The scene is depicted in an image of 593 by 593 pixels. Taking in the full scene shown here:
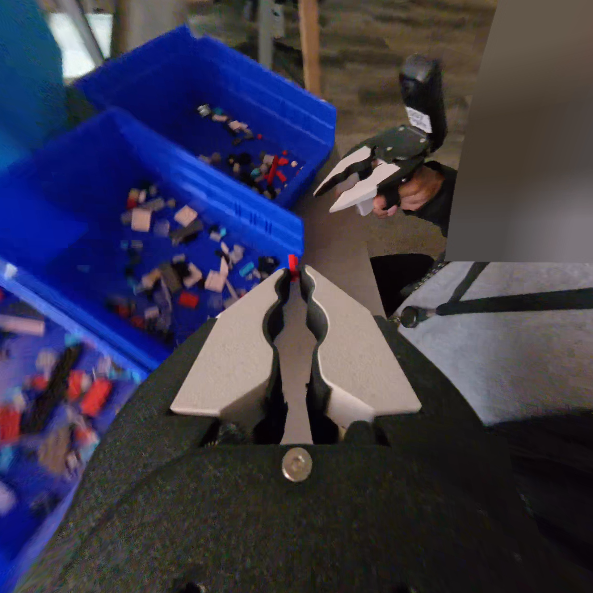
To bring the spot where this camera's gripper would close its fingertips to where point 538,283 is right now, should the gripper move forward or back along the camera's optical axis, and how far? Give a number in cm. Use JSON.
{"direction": "forward", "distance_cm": 10.7}

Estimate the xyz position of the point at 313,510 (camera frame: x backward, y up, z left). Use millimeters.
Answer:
(-44, -38, -3)

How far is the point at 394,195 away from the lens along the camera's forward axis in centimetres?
34.4

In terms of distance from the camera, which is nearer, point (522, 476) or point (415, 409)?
point (415, 409)

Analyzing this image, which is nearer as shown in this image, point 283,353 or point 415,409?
point 415,409

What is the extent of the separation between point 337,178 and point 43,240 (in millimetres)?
387

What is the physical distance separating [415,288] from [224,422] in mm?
413

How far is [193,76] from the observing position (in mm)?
443

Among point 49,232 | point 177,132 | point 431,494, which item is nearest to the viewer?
point 431,494

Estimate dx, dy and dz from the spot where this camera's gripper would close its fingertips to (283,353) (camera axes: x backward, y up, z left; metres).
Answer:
(-0.182, -0.092, 0.018)

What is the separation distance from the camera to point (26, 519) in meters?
0.24

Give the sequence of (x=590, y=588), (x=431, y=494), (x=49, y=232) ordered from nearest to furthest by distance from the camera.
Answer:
(x=431, y=494) < (x=590, y=588) < (x=49, y=232)

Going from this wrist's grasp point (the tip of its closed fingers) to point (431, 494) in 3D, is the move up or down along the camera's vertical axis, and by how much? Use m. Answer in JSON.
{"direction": "down", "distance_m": 0.053}

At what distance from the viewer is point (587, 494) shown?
0.20 meters

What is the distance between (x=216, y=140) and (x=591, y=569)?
0.66m

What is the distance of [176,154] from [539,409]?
18.83 inches

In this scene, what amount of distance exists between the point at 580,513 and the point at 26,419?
51.4 cm

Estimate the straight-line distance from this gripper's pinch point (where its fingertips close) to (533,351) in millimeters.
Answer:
268

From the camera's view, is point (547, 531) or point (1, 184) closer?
point (547, 531)

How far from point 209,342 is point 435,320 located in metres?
0.35

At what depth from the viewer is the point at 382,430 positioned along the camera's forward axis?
0.06 meters

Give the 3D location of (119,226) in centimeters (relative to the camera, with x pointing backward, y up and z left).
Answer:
(-35.8, 10.1, 25.5)

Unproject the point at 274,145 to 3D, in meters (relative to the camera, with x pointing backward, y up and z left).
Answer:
(-0.464, 0.281, 0.041)

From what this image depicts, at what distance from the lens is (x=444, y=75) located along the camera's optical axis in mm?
2221

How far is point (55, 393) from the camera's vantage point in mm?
269

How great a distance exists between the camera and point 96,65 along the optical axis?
3.313 feet

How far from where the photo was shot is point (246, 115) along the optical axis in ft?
1.49
